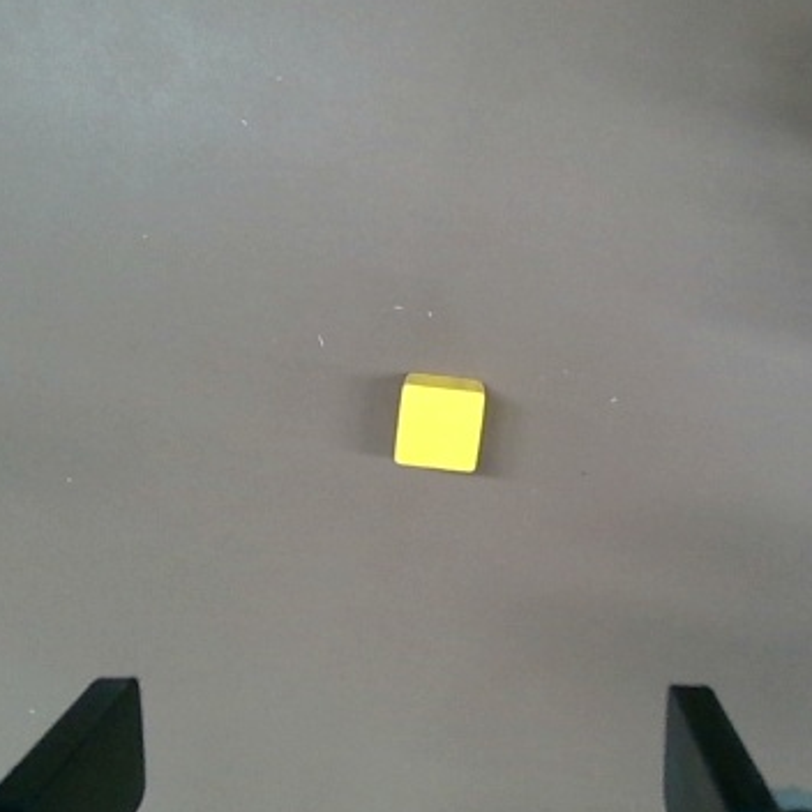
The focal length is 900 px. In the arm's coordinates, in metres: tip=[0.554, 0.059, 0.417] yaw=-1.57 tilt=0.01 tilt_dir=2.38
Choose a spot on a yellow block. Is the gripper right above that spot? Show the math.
Yellow block: at (444, 411)
Where the gripper would land: (453, 404)
Gap right in the image: about -0.005 m
Gap up in the image: about -0.004 m
Image right, in the arm's axes = (cos(yaw), sin(yaw)) = (cos(-1.57), sin(-1.57)) = (0.001, -1.000)
Image up, in the arm's axes = (-sin(yaw), cos(yaw)) = (1.000, 0.001)
Move = gap right * image right + gap up * image up = -0.005 * (0.001, -1.000) + (-0.004) * (1.000, 0.001) = (-0.004, 0.005) m
New position = tip + move = (0.554, 0.059) + (-0.004, 0.005) = (0.550, 0.064) m
Length of the move = sqrt((-0.004)^2 + 0.005^2) = 0.006 m
Lined up (within 0.02 m)? 0.006 < 0.02, so yes
